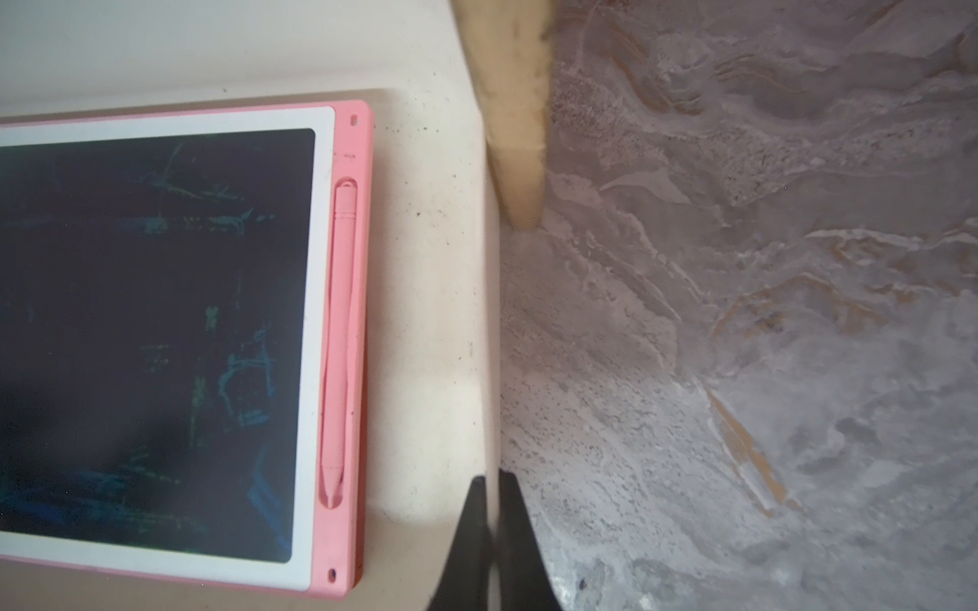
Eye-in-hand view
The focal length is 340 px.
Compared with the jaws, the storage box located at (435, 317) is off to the left.
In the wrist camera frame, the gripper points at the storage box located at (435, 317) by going up.
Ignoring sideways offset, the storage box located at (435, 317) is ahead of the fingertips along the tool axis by 7.4 centimeters.
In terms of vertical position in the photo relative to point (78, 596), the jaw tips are further up.
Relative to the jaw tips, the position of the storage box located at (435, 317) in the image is higher.
